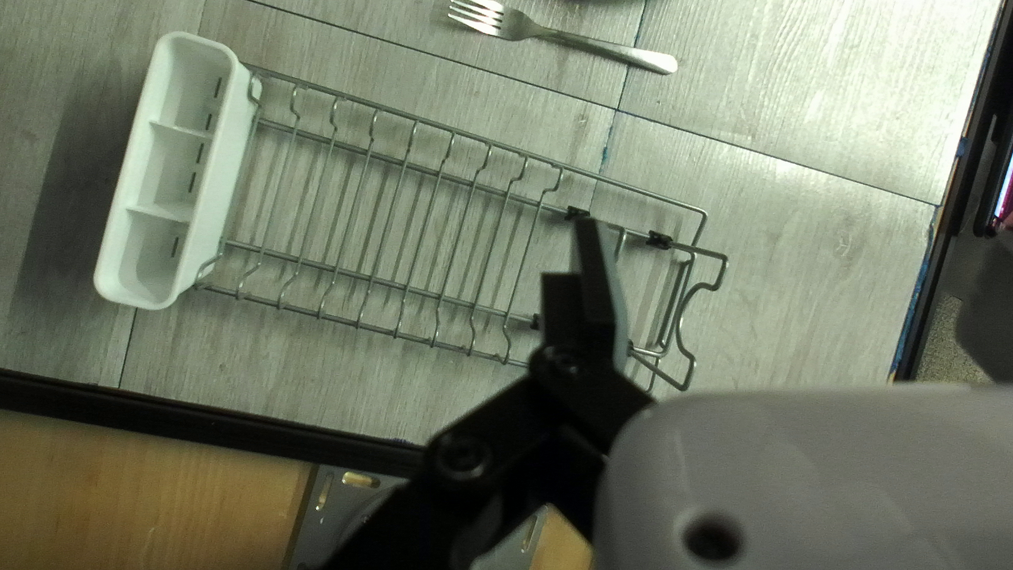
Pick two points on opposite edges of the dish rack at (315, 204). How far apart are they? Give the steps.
Real size ≈ 40.5 cm
Edges: (124, 160), (685, 309)
Apparent size = sqrt((685 - 124)^2 + (309 - 160)^2) = 580 px
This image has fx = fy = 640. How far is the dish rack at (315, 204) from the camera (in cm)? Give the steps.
Depth = focal length * real size / apparent size = 640 * 40.5 / 580 = 44.7 cm
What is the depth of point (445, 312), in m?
0.50
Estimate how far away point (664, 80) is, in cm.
50.7
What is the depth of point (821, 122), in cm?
53.2
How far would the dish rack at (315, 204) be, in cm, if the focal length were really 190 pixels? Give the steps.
Depth = focal length * real size / apparent size = 190 * 40.5 / 580 = 13.3 cm
